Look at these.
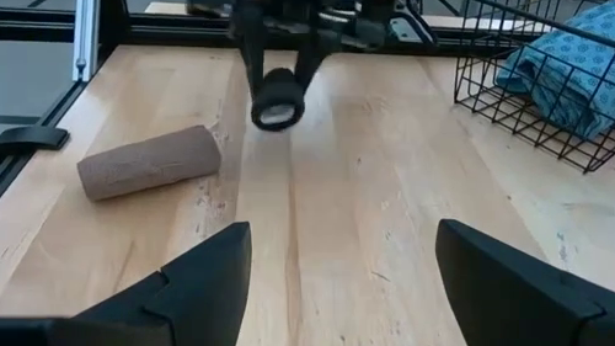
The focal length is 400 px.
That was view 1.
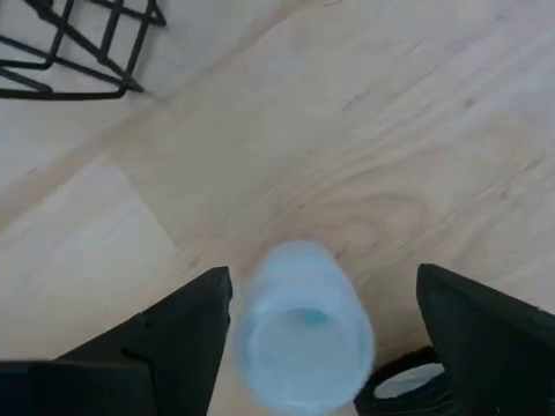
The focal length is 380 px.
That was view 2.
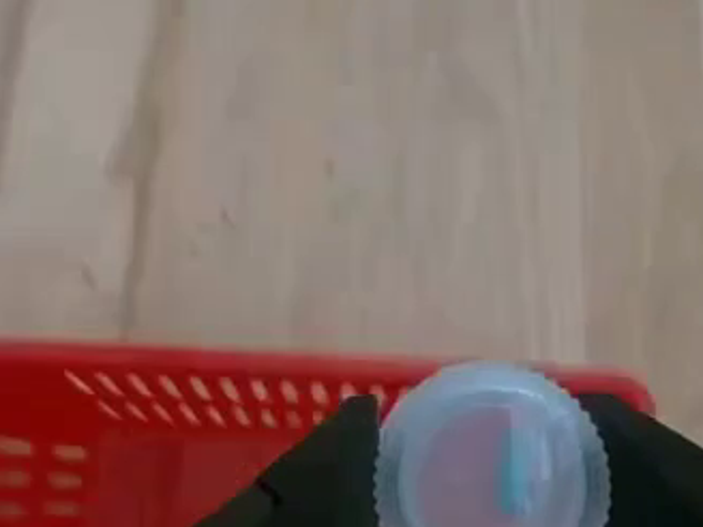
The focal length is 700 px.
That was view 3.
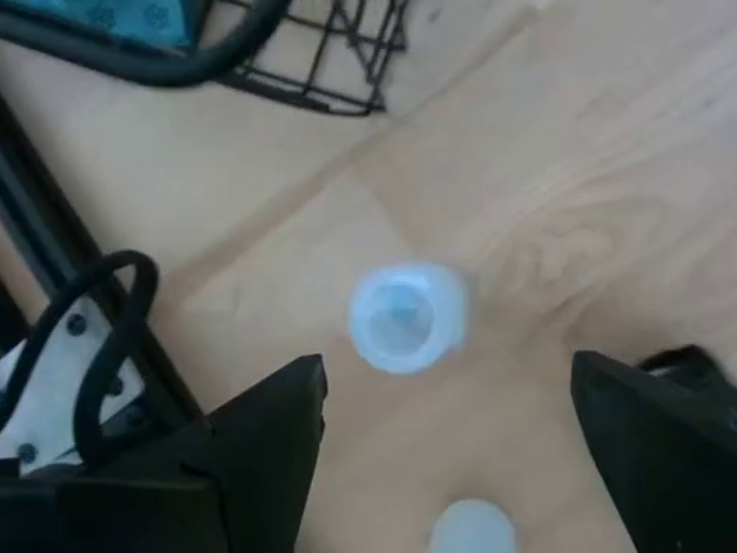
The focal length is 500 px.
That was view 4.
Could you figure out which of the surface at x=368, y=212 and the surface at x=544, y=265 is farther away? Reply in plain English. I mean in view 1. Between the surface at x=368, y=212 and the surface at x=544, y=265, the one lying at greater depth is the surface at x=368, y=212.
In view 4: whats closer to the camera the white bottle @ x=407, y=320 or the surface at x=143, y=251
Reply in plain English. The nearer to the camera, of the white bottle @ x=407, y=320 and the surface at x=143, y=251, is the white bottle @ x=407, y=320.
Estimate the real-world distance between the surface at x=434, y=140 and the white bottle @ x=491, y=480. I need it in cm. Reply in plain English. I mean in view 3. As the crow flies, the surface at x=434, y=140 to the white bottle @ x=491, y=480 is 16.2 cm.
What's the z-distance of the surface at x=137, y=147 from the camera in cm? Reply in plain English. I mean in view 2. The range from the camera to the surface at x=137, y=147 is 14.3 cm.
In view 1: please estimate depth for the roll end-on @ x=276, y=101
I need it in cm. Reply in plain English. The estimated depth of the roll end-on @ x=276, y=101 from the camera is 35.5 cm.
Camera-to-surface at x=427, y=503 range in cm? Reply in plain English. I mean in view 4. The camera is separated from the surface at x=427, y=503 by 20.8 cm.
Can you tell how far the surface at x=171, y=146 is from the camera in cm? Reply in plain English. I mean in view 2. The estimated depth of the surface at x=171, y=146 from the camera is 14.2 cm.
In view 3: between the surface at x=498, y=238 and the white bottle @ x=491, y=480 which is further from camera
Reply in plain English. Looking at the surface at x=498, y=238 and the white bottle @ x=491, y=480, the one further back is the surface at x=498, y=238.
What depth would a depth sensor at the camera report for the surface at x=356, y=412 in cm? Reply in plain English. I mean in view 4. The range from the camera to the surface at x=356, y=412 is 21.4 cm.
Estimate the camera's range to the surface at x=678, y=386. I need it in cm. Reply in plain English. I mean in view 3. The distance from the camera to the surface at x=678, y=386 is 20.7 cm.
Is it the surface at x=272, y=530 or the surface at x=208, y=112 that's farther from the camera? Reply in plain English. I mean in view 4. When the surface at x=272, y=530 and the surface at x=208, y=112 are compared by camera distance, the farther is the surface at x=208, y=112.
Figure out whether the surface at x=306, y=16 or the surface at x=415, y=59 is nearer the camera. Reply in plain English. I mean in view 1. Of the surface at x=415, y=59 and the surface at x=306, y=16, the camera is closer to the surface at x=306, y=16.
